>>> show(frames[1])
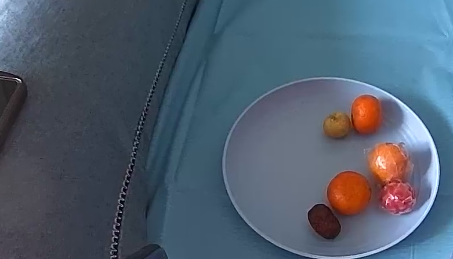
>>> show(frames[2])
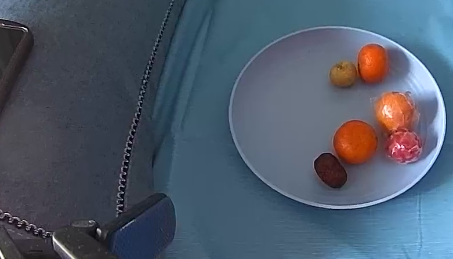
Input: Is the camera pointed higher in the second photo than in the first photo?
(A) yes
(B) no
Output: (B) no
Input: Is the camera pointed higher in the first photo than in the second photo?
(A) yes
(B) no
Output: (A) yes
